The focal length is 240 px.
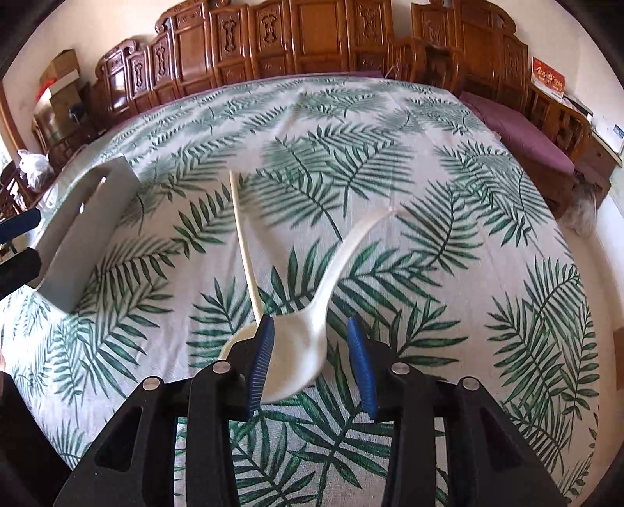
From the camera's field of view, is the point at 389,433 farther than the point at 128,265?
No

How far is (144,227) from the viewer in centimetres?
21.0

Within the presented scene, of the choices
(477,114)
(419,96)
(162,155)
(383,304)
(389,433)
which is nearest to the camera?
(389,433)

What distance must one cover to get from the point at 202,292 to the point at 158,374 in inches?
2.73

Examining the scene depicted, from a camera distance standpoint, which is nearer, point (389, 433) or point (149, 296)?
point (389, 433)

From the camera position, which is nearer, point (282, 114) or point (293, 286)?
point (293, 286)

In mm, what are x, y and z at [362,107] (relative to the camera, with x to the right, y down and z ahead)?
(85, -255, 327)

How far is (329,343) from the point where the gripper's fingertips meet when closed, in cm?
1.6

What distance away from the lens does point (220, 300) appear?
15.7cm

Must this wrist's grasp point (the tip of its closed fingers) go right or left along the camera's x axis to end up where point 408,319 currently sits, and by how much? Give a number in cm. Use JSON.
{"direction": "right", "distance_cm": 6.0}

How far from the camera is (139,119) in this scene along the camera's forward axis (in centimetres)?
53.0

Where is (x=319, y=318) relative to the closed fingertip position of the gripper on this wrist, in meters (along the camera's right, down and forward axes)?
(0.004, -0.004, 0.010)

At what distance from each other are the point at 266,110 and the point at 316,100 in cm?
9.1

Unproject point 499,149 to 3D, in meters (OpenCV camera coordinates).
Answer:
(0.290, -0.175, 0.254)

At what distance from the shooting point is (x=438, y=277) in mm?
152

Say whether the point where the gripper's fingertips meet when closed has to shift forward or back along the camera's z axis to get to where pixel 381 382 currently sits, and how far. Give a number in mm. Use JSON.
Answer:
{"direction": "back", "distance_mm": 60}

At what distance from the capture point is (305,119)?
0.305 metres

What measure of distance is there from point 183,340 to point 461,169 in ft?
1.034

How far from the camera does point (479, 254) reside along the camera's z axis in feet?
0.523

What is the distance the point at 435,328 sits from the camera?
13.3 centimetres

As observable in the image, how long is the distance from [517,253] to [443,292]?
99 mm

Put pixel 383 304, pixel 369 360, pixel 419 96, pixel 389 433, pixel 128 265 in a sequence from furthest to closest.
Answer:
pixel 419 96
pixel 128 265
pixel 383 304
pixel 389 433
pixel 369 360

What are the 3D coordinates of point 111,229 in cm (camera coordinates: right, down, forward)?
(-23.8, -4.0, 21.2)

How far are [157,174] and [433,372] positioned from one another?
37.5 cm

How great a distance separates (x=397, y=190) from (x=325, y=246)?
0.306 ft

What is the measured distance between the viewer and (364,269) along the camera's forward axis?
16.1cm

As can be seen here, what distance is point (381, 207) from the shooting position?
193mm
